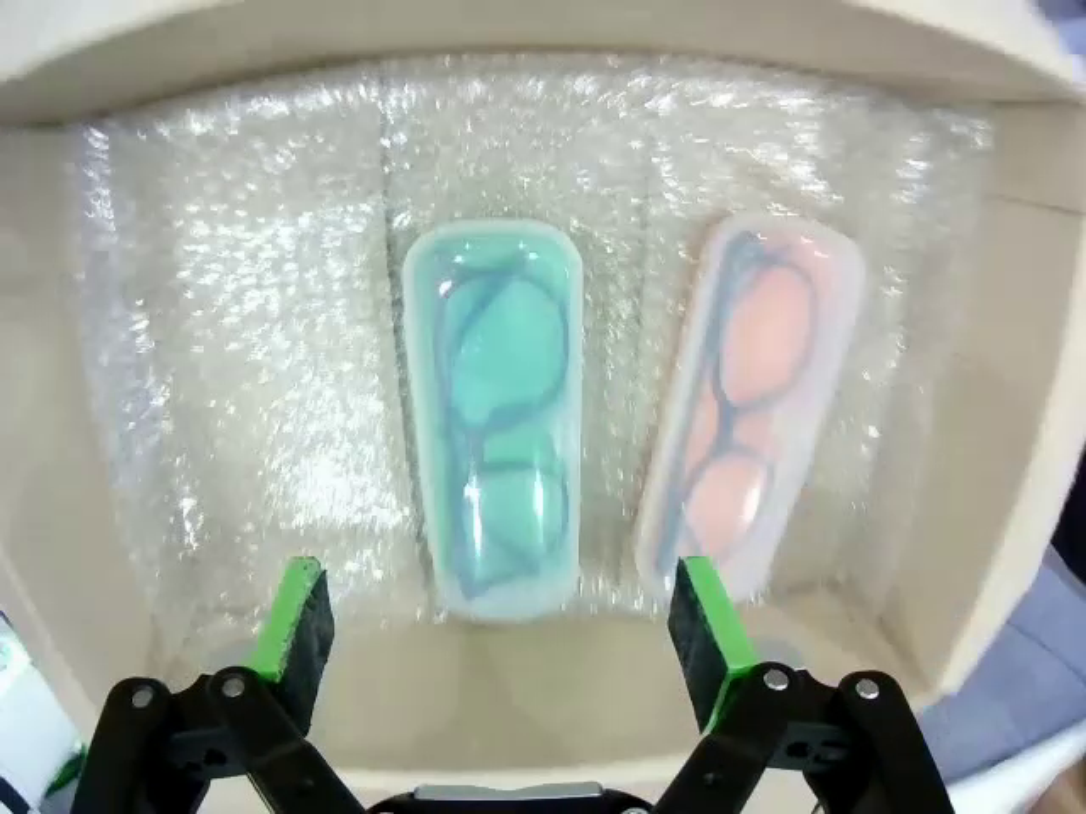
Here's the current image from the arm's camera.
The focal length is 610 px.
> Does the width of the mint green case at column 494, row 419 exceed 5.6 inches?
No
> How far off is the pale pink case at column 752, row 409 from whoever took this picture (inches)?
Estimated at 8.8 inches.
